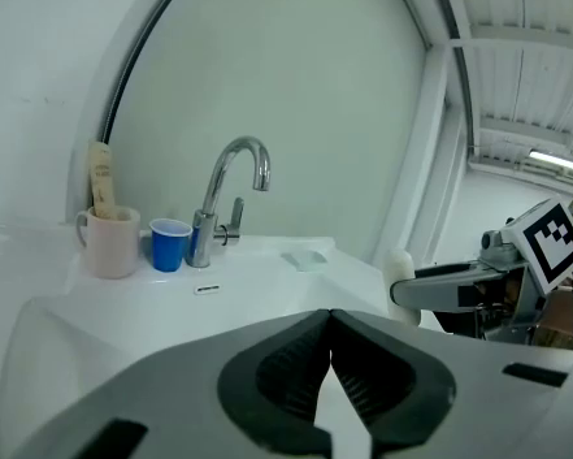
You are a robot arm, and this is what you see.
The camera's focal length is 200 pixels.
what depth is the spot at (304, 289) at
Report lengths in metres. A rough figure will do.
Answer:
Approximately 0.54 metres.
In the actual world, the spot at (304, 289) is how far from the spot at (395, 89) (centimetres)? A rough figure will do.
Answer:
131 centimetres
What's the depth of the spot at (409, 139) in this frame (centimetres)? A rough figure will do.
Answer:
It's about 124 centimetres away.
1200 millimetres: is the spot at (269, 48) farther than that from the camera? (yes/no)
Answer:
No
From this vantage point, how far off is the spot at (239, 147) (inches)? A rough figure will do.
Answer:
12 inches, roughly.
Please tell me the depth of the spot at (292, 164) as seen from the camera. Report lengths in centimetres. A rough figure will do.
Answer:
Estimated at 70 centimetres.
